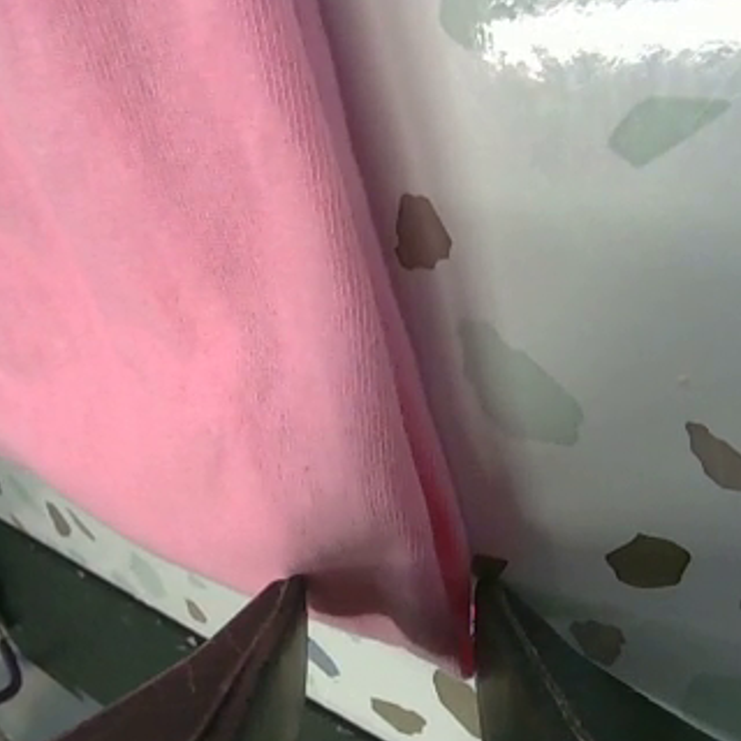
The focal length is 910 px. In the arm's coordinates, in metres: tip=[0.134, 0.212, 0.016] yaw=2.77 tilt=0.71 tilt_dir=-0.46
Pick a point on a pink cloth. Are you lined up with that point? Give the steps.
Pink cloth: at (42, 147)
Spot straight below the gripper: (389, 593)
Error right in the image ≈ -0.055 m
Error up in the image ≈ 0.062 m
Image right, in the arm's axes = (cos(yaw), sin(yaw)) = (cos(2.77), sin(2.77)) = (-0.932, 0.363)
Image up, in the arm's axes = (-sin(yaw), cos(yaw)) = (-0.363, -0.932)
Move = error right × image right + error up × image up = -0.055 × (-0.932, 0.363) + 0.062 × (-0.363, -0.932) = (0.029, -0.078) m
Target = tip + move = (0.134, 0.212) + (0.029, -0.078) = (0.163, 0.134) m
Length of the move = √(0.029² + (-0.078)²) = 0.083 m
Lined up (within 0.02 m)? 0.083 ≥ 0.02, so no
